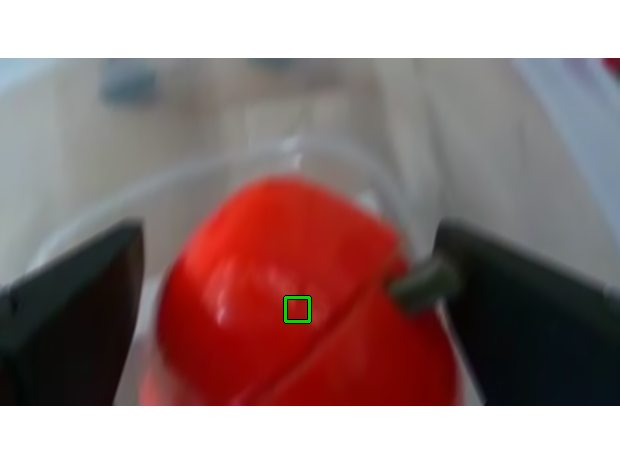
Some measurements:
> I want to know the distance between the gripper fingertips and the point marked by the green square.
around 3 cm
